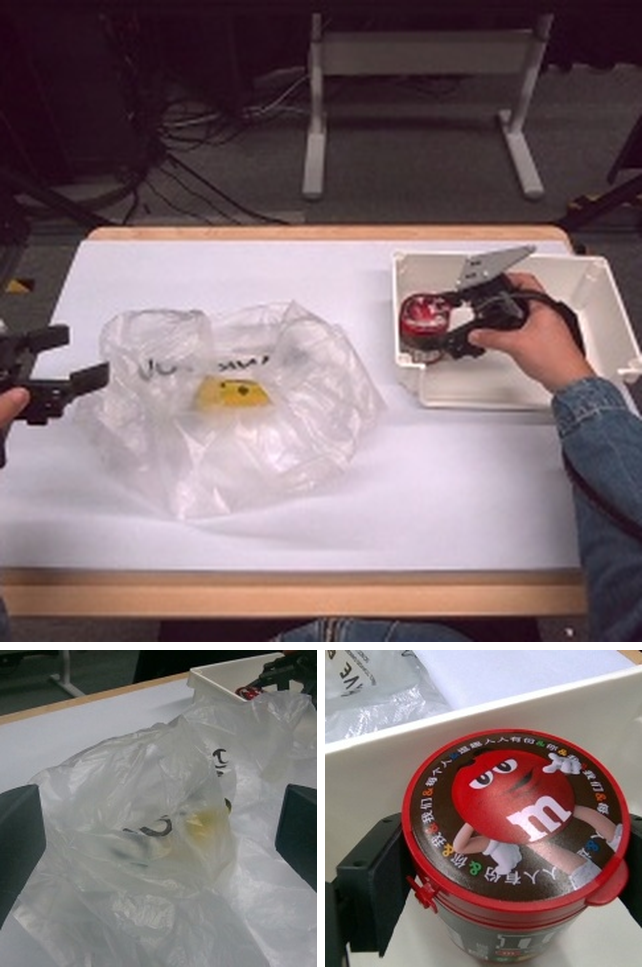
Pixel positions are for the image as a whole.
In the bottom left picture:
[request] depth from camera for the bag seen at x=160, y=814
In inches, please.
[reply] Roughly 8.0 inches.
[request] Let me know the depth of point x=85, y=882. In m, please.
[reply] That's 0.139 metres.
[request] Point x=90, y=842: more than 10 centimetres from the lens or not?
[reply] Yep
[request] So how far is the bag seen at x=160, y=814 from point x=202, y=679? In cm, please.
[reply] Just about 31.5 centimetres.
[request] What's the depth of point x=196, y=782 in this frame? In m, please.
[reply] I'd say 0.208 metres.
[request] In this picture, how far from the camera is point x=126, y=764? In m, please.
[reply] Maybe 0.198 metres.
